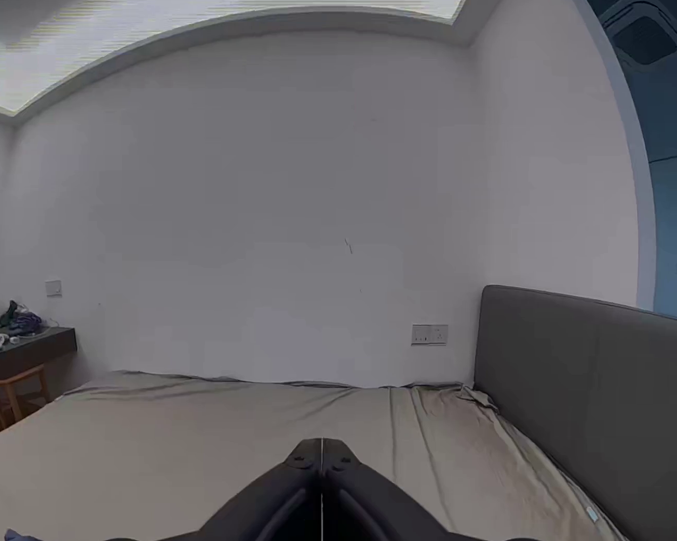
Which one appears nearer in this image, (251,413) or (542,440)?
(542,440)

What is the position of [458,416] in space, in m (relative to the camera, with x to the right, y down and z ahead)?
(0.481, 0.549, 0.995)

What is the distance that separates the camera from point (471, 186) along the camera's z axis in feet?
4.342

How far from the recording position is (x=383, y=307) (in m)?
1.325

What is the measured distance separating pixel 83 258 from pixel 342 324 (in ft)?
4.947

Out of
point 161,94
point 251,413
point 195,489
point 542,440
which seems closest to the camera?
point 195,489

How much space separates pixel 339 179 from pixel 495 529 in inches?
53.70

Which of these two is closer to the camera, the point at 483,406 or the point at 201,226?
the point at 483,406

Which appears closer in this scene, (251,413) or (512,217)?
(251,413)

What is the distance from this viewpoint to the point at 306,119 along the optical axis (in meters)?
1.300

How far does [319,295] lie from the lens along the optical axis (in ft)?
4.320

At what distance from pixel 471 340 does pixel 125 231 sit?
185.4cm

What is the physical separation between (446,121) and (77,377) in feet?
8.454

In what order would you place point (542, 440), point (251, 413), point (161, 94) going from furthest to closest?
1. point (161, 94)
2. point (251, 413)
3. point (542, 440)

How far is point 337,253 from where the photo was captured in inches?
51.79

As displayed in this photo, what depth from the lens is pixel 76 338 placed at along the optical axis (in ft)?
4.198

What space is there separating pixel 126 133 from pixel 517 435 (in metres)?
2.309

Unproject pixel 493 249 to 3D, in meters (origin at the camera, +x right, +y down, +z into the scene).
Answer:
(0.755, -0.124, 1.330)

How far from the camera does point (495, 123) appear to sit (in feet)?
4.219

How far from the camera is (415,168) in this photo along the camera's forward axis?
4.319ft

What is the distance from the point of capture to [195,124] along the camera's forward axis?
4.214 feet

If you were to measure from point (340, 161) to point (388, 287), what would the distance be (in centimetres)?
61.4

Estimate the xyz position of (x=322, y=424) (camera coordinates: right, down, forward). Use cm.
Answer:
(-5.4, 54.1, 94.3)
